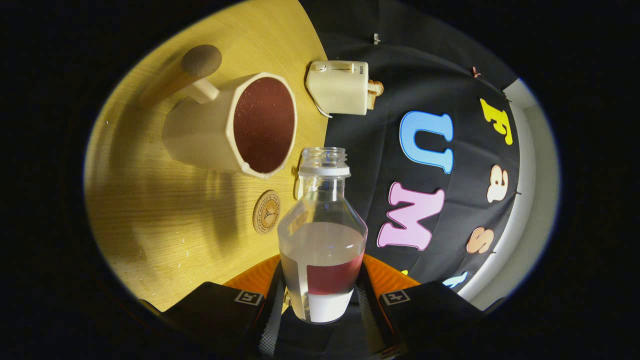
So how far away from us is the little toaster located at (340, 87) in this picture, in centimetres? About 32.1 centimetres.
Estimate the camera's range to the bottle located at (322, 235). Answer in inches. Its depth is about 3.5 inches.
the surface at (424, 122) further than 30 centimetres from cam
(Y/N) Y
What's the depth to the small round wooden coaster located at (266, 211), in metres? About 0.282 metres.
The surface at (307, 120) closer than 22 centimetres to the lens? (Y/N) N
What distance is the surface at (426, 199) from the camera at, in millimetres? It's 648 millimetres away.
